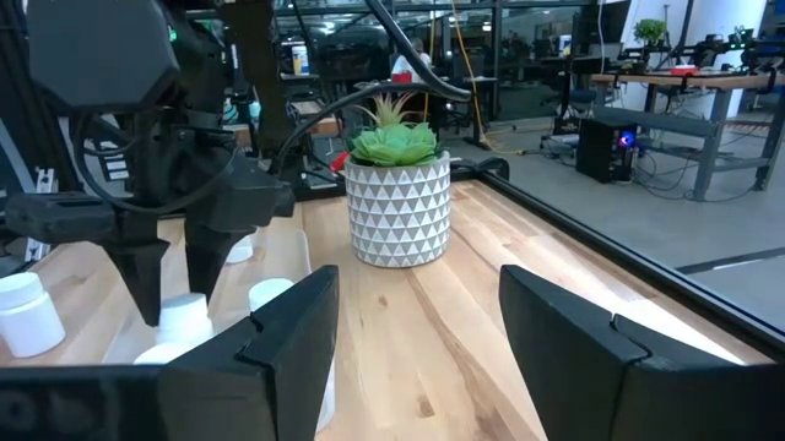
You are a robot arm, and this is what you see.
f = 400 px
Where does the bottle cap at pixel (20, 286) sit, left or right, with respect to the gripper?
left
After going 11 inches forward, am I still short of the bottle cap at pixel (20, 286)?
No.
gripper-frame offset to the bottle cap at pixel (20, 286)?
Left: 13.5 inches, down: 4.9 inches, forward: 8.5 inches.
